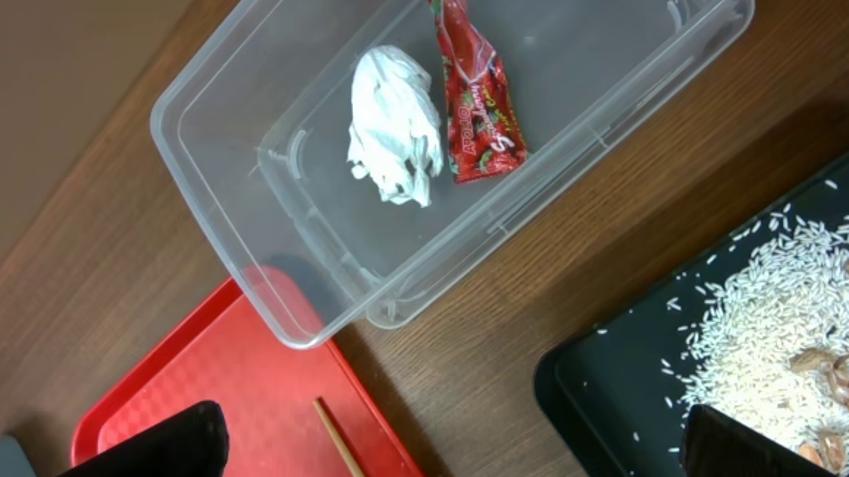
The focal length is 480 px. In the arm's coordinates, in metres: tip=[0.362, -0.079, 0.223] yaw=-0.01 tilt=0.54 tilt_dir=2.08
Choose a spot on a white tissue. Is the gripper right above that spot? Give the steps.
White tissue: pixel (394, 120)
Going straight down, the gripper lands at: (552, 315)
Offset right in the image: about -0.101 m
Offset up in the image: about 0.129 m
Image right, in the arm's axes = (cos(yaw), sin(yaw)) = (cos(-0.01), sin(-0.01)) = (1.000, -0.010)
Image up, in the arm's axes = (-sin(yaw), cos(yaw)) = (0.010, 1.000)
Move = offset right * image right + offset up * image up = -0.101 * (1.000, -0.010) + 0.129 * (0.010, 1.000) = (-0.100, 0.130) m
Target = tip + move = (0.362, -0.079) + (-0.100, 0.130) = (0.262, 0.051) m
Distance to move = sqrt((-0.100)^2 + 0.130^2) = 0.164 m
Lined up (within 0.02 m)? 0.164 >= 0.02, so no
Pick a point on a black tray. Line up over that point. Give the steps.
Black tray: pixel (602, 384)
Going straight down, the gripper lands at: (552, 315)
Offset right in the image: about 0.032 m
Offset up in the image: about -0.043 m
Image right, in the arm's axes = (cos(yaw), sin(yaw)) = (cos(-0.01), sin(-0.01)) = (1.000, -0.010)
Image up, in the arm's axes = (-sin(yaw), cos(yaw)) = (0.010, 1.000)
Move = offset right * image right + offset up * image up = 0.032 * (1.000, -0.010) + (-0.043) * (0.010, 1.000) = (0.032, -0.043) m
Target = tip + move = (0.362, -0.079) + (0.032, -0.043) = (0.394, -0.122) m
Distance to move = sqrt(0.032^2 + (-0.043)^2) = 0.054 m
Lined up before the move (within 0.02 m)? 0.054 >= 0.02, so no
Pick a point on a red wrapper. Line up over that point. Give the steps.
Red wrapper: pixel (485, 138)
Going straight down, the gripper lands at: (552, 315)
Offset right in the image: about -0.041 m
Offset up in the image: about 0.115 m
Image right, in the arm's axes = (cos(yaw), sin(yaw)) = (cos(-0.01), sin(-0.01)) = (1.000, -0.010)
Image up, in the arm's axes = (-sin(yaw), cos(yaw)) = (0.010, 1.000)
Move = offset right * image right + offset up * image up = -0.041 * (1.000, -0.010) + 0.115 * (0.010, 1.000) = (-0.040, 0.115) m
Target = tip + move = (0.362, -0.079) + (-0.040, 0.115) = (0.322, 0.036) m
Distance to move = sqrt((-0.040)^2 + 0.115^2) = 0.122 m
Lined up before the move (within 0.02 m)? 0.122 >= 0.02, so no
